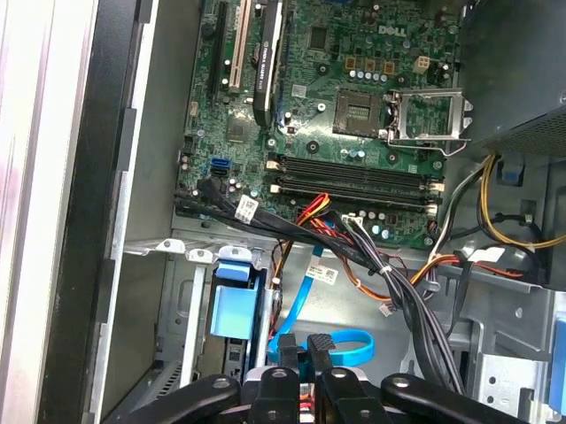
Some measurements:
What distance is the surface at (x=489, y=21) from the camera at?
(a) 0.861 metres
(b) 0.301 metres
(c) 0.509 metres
b
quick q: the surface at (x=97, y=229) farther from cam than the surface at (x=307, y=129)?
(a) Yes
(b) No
b
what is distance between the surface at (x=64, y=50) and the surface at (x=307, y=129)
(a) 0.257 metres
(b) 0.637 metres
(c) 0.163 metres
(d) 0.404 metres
a
